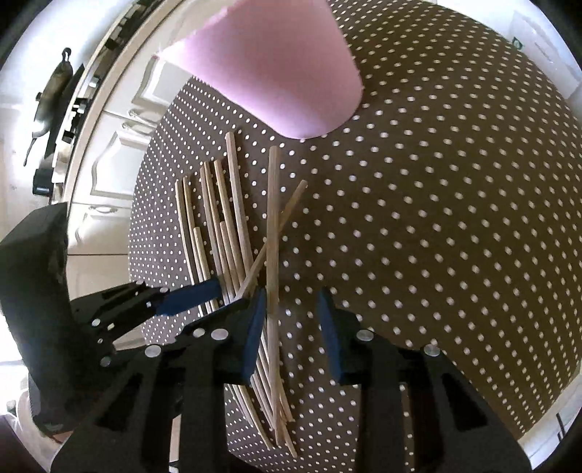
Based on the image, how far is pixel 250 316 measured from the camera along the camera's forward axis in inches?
3.56

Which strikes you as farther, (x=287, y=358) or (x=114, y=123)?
(x=114, y=123)

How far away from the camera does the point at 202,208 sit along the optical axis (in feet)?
0.666

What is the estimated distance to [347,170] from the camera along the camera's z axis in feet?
0.456

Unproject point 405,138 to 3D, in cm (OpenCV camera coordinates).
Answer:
(7.4, -6.4, 12.0)

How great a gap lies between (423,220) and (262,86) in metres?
0.115

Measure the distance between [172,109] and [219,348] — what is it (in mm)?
313

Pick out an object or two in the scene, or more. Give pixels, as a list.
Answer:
- long chopstick [272, 233]

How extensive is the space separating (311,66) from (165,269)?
250 mm

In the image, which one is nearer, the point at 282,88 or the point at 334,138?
the point at 282,88

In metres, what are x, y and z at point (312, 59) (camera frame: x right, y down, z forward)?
(0.011, -0.087, 0.083)

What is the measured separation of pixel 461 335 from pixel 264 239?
15.7 centimetres

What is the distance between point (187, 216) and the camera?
21.7 cm

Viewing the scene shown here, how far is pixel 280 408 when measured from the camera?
0.154 metres

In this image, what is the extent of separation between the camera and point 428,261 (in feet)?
0.377

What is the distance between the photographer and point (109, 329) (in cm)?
9.3

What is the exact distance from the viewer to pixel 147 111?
0.483 m

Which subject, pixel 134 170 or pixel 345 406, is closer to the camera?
pixel 345 406
